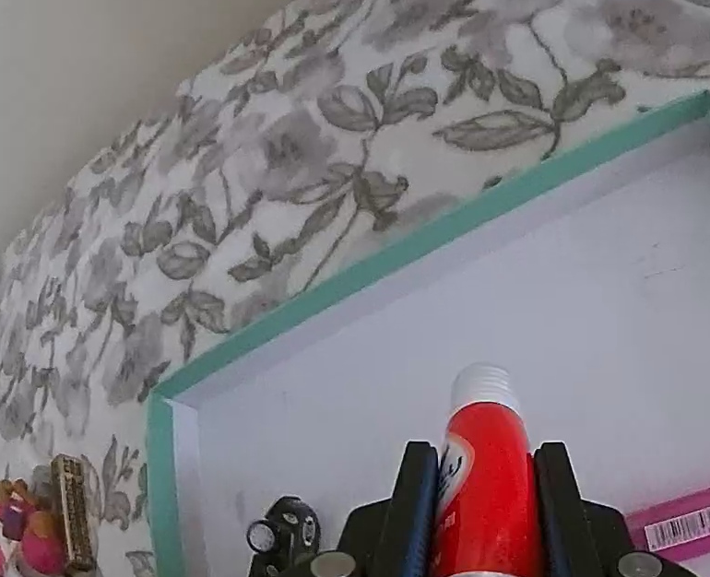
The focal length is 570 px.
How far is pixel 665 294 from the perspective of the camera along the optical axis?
0.576 ft

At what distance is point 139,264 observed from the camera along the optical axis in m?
0.405

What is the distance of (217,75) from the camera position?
1.561ft

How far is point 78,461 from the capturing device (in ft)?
1.193

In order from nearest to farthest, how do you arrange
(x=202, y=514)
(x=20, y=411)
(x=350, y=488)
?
(x=350, y=488) → (x=202, y=514) → (x=20, y=411)

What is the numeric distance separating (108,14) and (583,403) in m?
0.551

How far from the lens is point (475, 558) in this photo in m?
0.081

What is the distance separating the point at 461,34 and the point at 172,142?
10.73 inches

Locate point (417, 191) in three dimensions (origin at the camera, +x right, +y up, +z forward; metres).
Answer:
(0.029, 0.047, 0.270)

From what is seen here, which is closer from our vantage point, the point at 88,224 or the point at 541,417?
the point at 541,417

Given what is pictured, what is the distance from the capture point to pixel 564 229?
0.210 m

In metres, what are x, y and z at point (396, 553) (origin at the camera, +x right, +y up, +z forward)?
(0.005, -0.040, 0.079)

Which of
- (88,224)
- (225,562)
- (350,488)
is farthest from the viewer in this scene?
(88,224)

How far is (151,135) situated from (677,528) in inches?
20.31

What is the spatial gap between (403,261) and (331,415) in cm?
7.2

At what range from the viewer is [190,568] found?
243 millimetres

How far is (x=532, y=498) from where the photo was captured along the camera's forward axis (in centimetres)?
9.3

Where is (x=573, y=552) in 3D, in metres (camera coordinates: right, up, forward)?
(0.031, -0.039, 0.073)

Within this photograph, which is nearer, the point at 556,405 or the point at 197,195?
the point at 556,405

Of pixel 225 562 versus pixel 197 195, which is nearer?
pixel 225 562

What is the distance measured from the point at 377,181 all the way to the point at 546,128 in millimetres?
90

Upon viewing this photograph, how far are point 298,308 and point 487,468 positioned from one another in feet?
0.518

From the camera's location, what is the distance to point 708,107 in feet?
0.559
